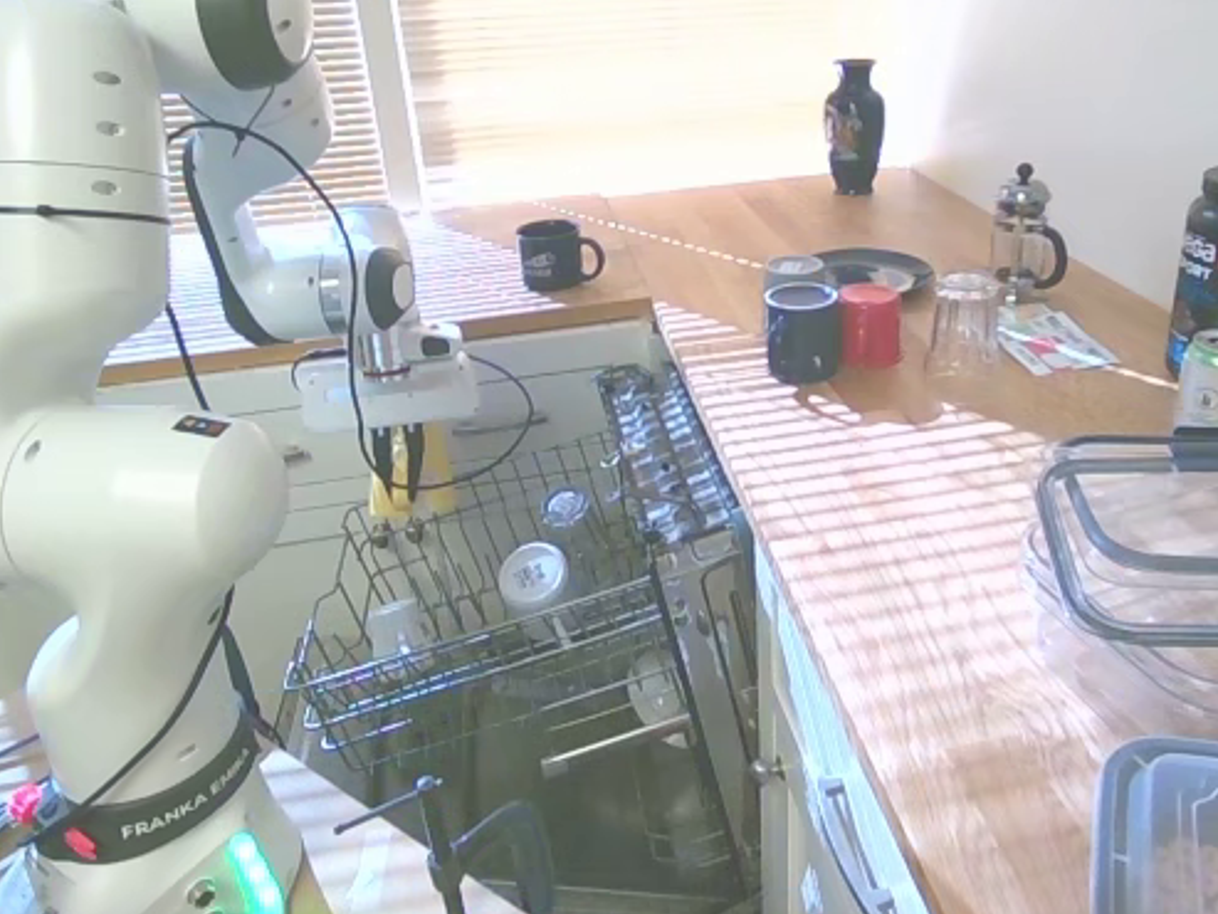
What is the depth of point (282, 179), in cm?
82.4
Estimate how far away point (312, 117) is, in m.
0.791
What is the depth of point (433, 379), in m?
1.119
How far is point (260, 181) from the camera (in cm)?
82.5
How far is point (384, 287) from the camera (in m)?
0.973
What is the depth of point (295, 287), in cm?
95.8
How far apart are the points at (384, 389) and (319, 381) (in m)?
0.070
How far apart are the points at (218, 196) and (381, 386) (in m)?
0.326
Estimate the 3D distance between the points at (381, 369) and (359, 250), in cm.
17.1
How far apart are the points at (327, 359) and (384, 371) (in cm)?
7.2
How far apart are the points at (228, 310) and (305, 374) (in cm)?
15.4
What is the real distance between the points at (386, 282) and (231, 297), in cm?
14.8
